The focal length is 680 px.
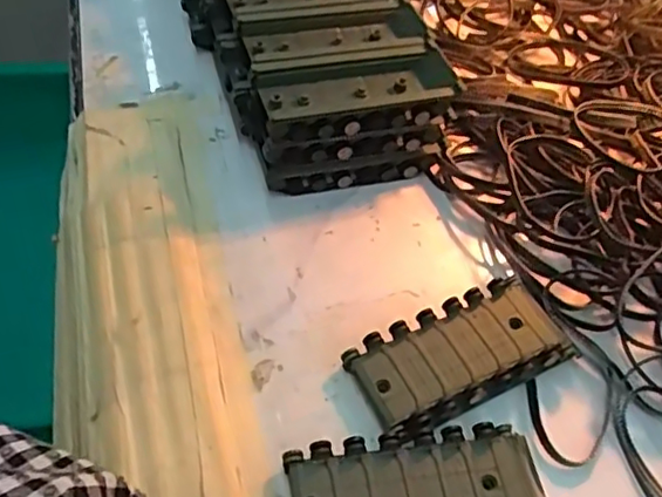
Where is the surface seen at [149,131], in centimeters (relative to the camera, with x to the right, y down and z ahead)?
(-9.9, -6.4, 36.8)

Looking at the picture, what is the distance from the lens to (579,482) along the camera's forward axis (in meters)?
0.27

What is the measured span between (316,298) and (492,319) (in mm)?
79

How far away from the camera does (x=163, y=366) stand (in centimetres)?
27.1

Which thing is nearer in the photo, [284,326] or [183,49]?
[284,326]

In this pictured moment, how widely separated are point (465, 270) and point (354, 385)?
0.09 m

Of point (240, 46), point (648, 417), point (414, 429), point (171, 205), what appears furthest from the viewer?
point (240, 46)

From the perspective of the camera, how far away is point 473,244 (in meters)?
0.34

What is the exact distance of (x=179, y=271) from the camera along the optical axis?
11.96 inches

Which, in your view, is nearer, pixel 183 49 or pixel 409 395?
pixel 409 395

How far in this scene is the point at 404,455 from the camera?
0.833 feet

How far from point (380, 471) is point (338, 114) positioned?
6.44 inches

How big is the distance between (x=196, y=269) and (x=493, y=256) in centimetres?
14.5

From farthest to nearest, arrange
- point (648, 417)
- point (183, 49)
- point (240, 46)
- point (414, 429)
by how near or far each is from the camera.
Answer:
point (183, 49) > point (240, 46) > point (648, 417) > point (414, 429)

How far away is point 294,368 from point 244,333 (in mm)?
27

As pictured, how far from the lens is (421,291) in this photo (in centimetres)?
32.0

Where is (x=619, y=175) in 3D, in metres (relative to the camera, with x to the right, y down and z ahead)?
(0.142, -0.036, 0.334)

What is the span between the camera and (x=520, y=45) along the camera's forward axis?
442 mm

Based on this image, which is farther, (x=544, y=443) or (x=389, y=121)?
(x=389, y=121)

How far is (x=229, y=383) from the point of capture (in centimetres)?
27.5

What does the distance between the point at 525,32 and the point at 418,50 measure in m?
0.13

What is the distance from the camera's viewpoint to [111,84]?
39.2 cm

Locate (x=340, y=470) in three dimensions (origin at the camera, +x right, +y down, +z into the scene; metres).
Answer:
(0.003, 0.082, 0.249)
